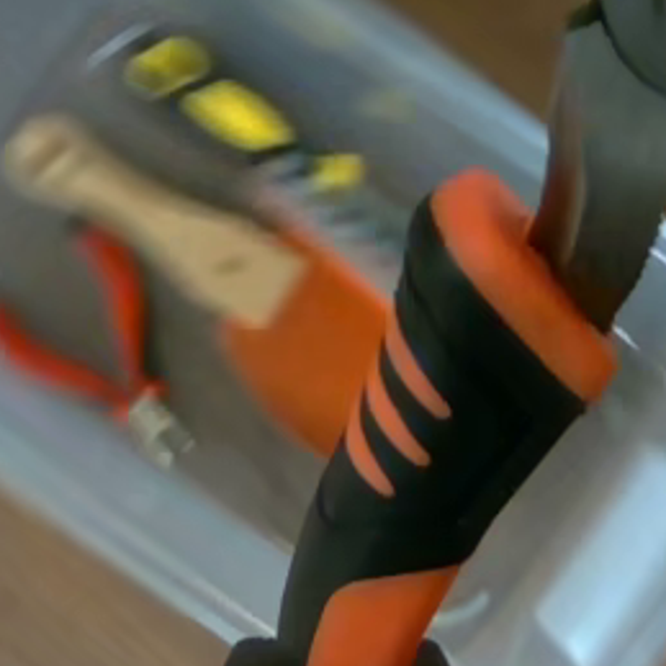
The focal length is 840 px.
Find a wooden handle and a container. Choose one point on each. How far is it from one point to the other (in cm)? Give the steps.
Wooden handle: at (235, 268), depth ≈ 35.9 cm
Container: at (618, 546), depth ≈ 36.1 cm
Difference in the image plane ≈ 20.5 cm
Depth difference = 36.1 - 35.9 = 0.2 cm
Total distance = √(difference in the image plane² + depth difference²) = √(20.5² + 0.2²) = 20.5 cm
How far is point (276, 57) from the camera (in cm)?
36.2
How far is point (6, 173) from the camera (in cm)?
36.6
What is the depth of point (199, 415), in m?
0.363
